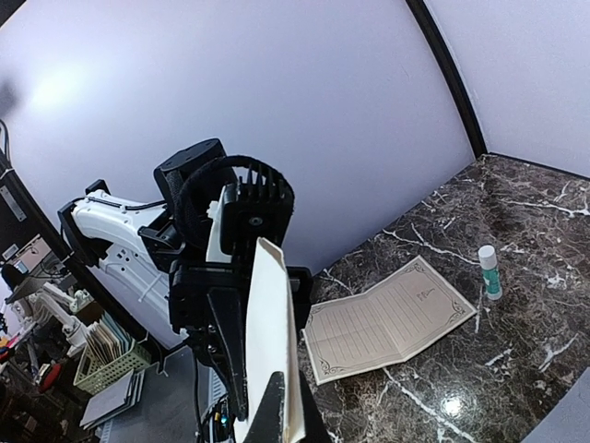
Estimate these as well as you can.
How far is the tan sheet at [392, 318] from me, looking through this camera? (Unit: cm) It's roughly 47 cm from the lens.
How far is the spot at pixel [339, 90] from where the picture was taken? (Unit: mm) I'd say 635 mm.
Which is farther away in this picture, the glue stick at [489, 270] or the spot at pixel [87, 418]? The spot at pixel [87, 418] is the more distant one.
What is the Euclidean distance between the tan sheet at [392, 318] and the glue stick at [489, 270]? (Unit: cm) I get 18 cm.
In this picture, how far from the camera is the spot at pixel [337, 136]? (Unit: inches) Approximately 26 in.
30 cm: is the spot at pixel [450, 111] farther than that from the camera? Yep
